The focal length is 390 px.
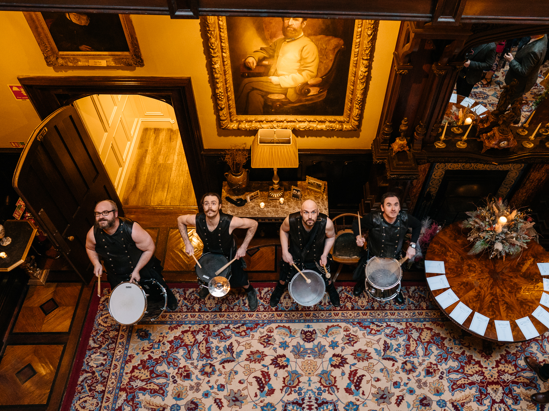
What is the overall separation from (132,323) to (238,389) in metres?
1.30

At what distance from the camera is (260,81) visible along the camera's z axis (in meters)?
4.24

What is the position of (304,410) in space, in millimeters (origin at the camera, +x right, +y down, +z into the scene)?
(298, 2087, 3957)

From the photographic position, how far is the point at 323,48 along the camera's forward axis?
157 inches

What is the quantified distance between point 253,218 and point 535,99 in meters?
3.94

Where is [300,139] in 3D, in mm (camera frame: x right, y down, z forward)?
(325, -818, 4846)

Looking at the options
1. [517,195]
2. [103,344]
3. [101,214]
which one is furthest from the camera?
[517,195]

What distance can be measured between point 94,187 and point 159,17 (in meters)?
2.40

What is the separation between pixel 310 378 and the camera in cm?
415

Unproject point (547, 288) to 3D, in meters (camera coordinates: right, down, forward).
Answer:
(2.85, 0.87, 4.14)

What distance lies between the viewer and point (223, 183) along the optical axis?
5.19m

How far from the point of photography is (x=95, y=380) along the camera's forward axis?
4142 mm

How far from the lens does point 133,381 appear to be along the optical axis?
13.6 ft

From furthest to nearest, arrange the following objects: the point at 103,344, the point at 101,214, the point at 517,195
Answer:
the point at 517,195
the point at 103,344
the point at 101,214

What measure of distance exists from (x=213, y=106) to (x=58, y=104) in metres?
1.75

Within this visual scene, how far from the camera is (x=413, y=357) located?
4.30 metres

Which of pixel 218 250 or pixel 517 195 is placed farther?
pixel 517 195

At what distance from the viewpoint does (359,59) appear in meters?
4.06

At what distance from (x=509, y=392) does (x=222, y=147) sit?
13.7 feet

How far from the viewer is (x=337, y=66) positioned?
4.15 meters

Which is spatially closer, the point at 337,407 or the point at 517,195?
the point at 337,407

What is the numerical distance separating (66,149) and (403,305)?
435 cm

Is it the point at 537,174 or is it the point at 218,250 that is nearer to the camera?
the point at 218,250
